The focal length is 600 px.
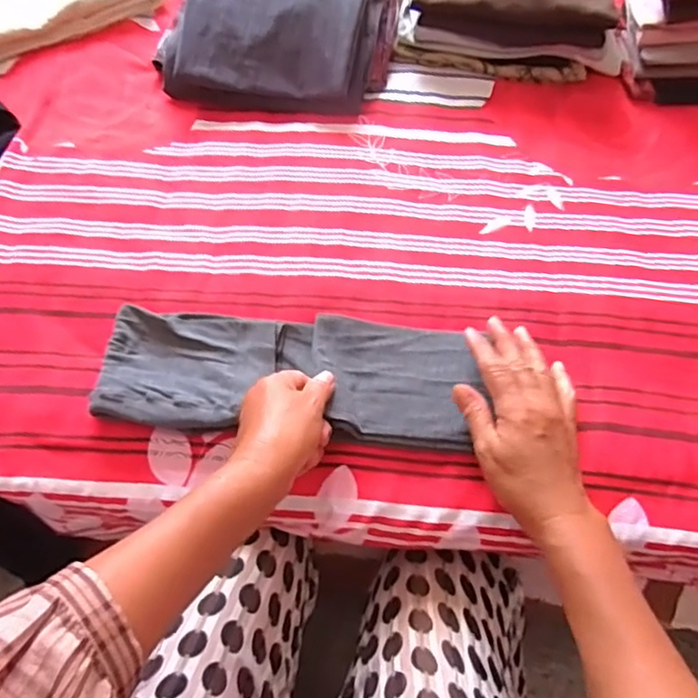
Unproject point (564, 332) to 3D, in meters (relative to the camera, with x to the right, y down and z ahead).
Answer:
(0.198, -0.016, 0.556)

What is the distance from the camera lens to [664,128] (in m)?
0.70

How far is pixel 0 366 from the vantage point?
0.55m

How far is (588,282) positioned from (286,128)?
37.3cm

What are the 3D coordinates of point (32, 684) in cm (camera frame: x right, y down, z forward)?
(-15.1, 16.0, 29.2)

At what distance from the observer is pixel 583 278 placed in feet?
1.95

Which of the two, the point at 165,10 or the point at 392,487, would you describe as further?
the point at 165,10

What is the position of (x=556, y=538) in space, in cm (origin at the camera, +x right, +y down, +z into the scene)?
(14.2, 13.0, 42.2)

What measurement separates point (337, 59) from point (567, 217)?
1.034ft

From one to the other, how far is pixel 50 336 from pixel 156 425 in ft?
0.47

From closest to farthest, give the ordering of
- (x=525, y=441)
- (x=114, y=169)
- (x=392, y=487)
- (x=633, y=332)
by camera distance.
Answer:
(x=525, y=441)
(x=392, y=487)
(x=633, y=332)
(x=114, y=169)

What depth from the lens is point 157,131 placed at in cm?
69.9

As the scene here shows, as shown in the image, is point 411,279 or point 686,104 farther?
point 686,104

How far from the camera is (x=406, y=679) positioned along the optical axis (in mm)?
468

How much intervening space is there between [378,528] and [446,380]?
0.449 feet

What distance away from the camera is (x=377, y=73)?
0.72 metres

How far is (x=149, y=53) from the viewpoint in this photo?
764 mm

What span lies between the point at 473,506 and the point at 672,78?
1.903ft

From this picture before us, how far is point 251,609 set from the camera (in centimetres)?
48.0

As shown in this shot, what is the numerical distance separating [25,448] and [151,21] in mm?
610

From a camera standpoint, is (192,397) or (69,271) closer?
(192,397)

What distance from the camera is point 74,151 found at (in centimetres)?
66.8

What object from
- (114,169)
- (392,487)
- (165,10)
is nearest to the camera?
(392,487)
